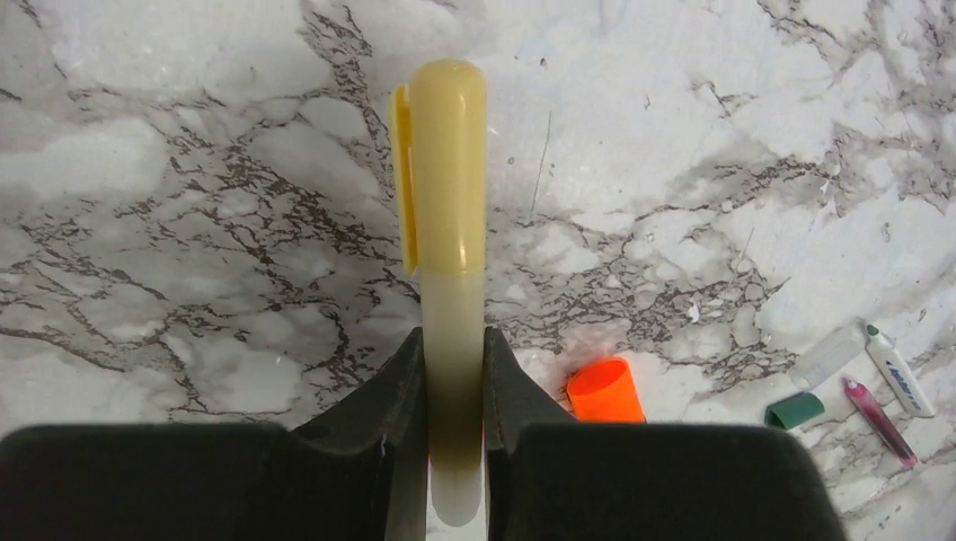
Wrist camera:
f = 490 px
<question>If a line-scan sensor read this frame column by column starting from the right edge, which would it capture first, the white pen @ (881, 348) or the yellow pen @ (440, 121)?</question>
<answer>The white pen.</answer>
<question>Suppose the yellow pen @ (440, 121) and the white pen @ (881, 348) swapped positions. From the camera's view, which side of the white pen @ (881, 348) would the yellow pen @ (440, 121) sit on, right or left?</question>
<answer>Right.</answer>
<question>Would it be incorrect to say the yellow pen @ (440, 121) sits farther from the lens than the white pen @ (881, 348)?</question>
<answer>Yes.</answer>
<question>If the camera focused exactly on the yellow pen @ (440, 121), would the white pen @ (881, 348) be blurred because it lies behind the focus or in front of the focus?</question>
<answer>Behind the focus.</answer>
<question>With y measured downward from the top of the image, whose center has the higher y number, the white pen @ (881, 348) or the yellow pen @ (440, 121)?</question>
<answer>The white pen.</answer>
